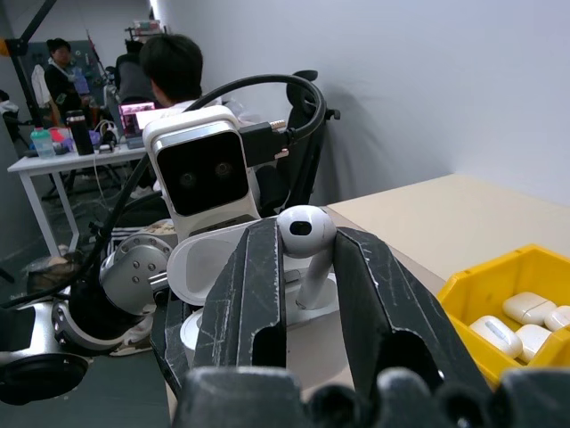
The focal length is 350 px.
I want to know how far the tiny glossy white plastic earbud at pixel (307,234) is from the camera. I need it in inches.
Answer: 3.7 in.
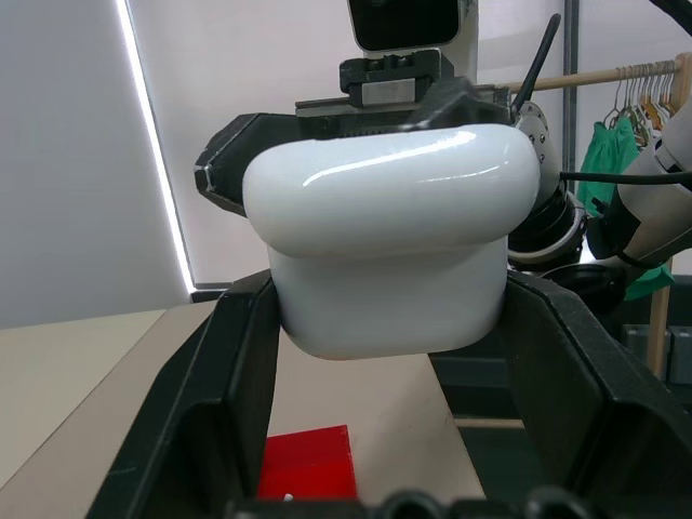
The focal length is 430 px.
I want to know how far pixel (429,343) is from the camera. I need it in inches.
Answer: 3.6 in.
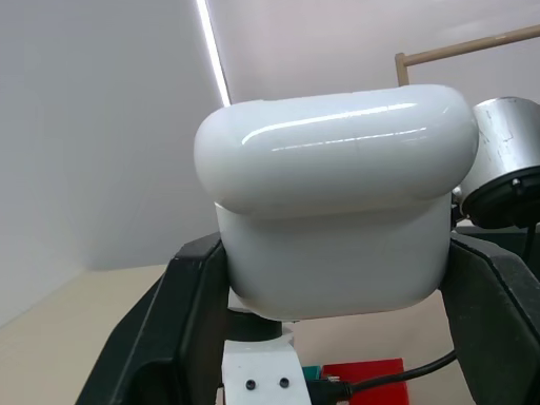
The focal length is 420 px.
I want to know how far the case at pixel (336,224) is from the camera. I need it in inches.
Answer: 3.3 in.
